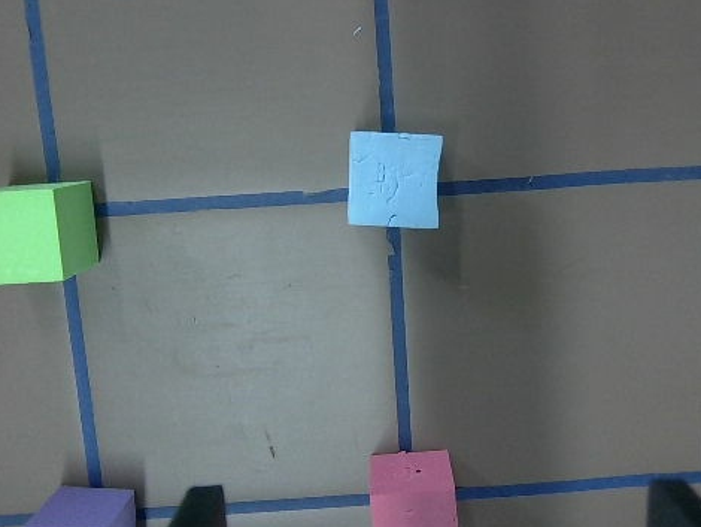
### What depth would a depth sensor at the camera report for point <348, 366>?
52.1 centimeters

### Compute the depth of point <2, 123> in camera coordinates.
49.4 centimeters

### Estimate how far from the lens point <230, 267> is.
51.0 centimeters

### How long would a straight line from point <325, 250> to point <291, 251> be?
2.5 centimeters

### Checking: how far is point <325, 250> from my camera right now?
50.6 centimeters

